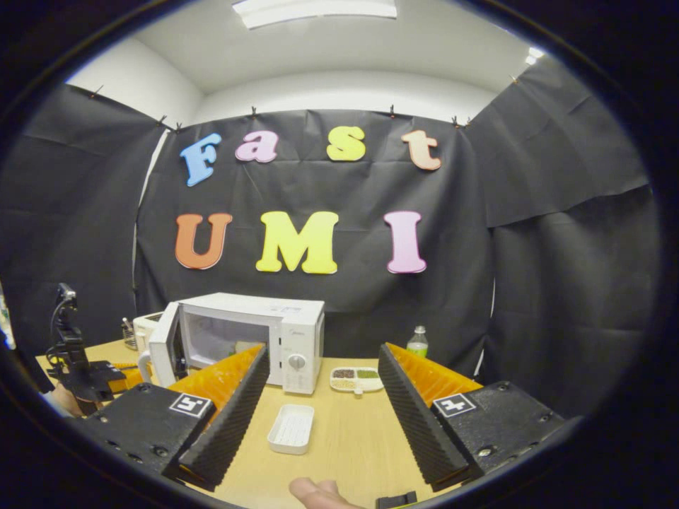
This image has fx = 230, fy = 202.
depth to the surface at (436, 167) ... 102 cm
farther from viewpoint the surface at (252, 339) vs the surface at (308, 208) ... The surface at (308, 208)
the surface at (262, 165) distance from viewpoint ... 102 cm
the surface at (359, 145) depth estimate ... 105 cm
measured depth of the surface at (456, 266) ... 94 cm
